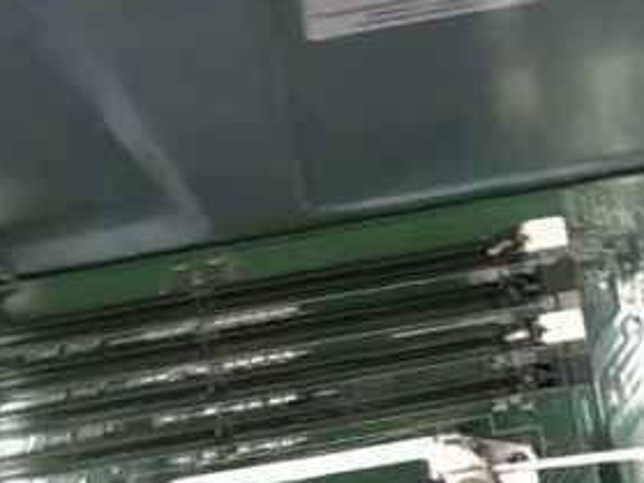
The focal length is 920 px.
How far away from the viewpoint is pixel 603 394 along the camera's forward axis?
0.212m

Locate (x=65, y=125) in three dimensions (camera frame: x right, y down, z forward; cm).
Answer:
(-3.7, -1.7, 13.6)

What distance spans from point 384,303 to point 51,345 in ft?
0.258

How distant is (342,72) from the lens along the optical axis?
0.442 feet

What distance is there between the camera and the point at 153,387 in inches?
8.36

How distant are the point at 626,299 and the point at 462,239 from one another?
0.041 m

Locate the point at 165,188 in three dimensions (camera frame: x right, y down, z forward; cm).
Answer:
(-2.9, -1.0, 17.5)

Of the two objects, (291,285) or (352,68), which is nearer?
(352,68)

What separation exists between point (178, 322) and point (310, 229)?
0.124 feet

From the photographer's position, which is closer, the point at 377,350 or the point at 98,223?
the point at 98,223

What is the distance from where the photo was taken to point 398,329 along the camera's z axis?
21.3 centimetres

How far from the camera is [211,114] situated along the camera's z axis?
0.141 metres

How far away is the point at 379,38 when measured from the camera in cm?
12.5

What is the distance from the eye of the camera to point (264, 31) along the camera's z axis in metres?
0.116

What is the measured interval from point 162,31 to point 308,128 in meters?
0.048

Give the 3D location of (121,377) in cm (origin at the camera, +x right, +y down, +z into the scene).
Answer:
(-4.7, 3.2, 21.4)

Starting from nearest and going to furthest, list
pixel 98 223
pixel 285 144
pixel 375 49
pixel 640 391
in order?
1. pixel 375 49
2. pixel 285 144
3. pixel 98 223
4. pixel 640 391

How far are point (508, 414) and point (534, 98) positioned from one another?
0.082 m

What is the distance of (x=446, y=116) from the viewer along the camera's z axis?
16.3 cm

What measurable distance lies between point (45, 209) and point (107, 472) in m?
0.069

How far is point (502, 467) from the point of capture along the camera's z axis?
0.637 ft

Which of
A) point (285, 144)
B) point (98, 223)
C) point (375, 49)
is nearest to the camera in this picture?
point (375, 49)

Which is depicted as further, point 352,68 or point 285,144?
point 285,144
